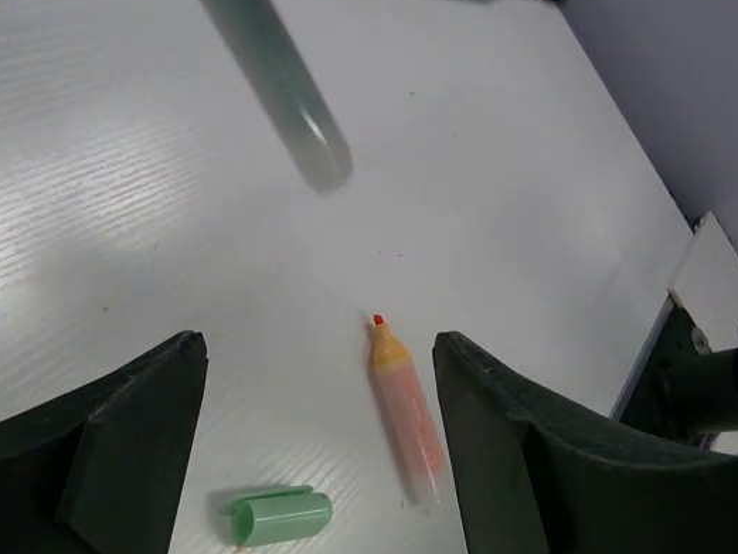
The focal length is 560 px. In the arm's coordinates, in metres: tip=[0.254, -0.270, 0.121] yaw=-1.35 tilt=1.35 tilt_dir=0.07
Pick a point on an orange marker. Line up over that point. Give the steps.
Orange marker: at (394, 369)
Where the gripper would land: (181, 409)
Error right in the image: about 0.108 m
Error up in the image: about 0.030 m
Image right, in the arm's axes = (cos(yaw), sin(yaw)) = (cos(-1.35), sin(-1.35)) = (0.219, -0.976)
Image up, in the arm's axes = (-sin(yaw), cos(yaw)) = (0.976, 0.219)
Move = error right * image right + error up * image up = 0.108 * (0.219, -0.976) + 0.030 * (0.976, 0.219) = (0.053, -0.099) m
Goal = tip + move = (0.254, -0.270) + (0.053, -0.099) = (0.307, -0.369) m
Length of the move = sqrt(0.053^2 + (-0.099)^2) = 0.112 m
Lined up before the move (within 0.02 m)? 0.112 >= 0.02, so no
